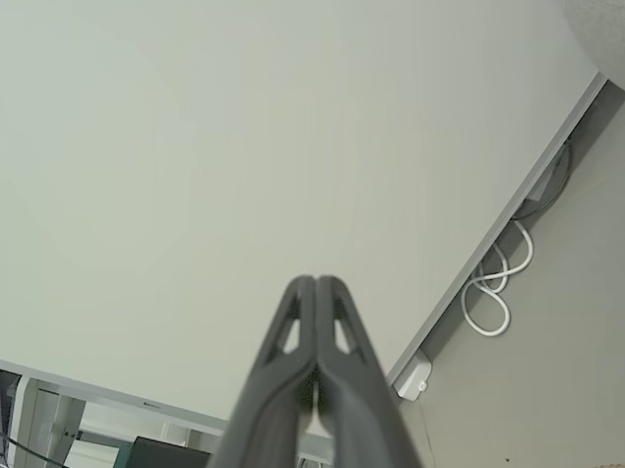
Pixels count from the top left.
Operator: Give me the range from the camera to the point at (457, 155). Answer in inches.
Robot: Approximately 29.1 inches.
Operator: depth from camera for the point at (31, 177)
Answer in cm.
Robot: Its depth is about 72.7 centimetres.
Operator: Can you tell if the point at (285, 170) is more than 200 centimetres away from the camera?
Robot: No
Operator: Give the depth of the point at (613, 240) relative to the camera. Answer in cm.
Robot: About 64.9 centimetres.
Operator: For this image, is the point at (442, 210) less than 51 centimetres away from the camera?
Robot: No
